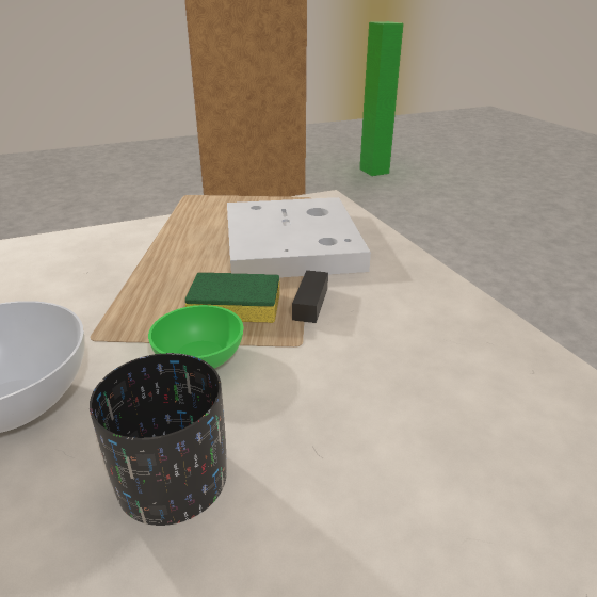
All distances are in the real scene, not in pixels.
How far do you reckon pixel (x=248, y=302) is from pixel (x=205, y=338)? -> 6 centimetres.
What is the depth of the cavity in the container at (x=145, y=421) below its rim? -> 9 centimetres.
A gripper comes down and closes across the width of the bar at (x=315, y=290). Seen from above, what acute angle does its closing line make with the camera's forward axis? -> 78°.
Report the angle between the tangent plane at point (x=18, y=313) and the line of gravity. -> 12°.
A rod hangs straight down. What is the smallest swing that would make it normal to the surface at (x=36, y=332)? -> 60°.
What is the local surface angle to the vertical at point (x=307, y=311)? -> 0°.
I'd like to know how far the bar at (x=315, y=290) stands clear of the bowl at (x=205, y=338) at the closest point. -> 7 centimetres.
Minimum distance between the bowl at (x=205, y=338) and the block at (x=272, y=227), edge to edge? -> 12 centimetres.
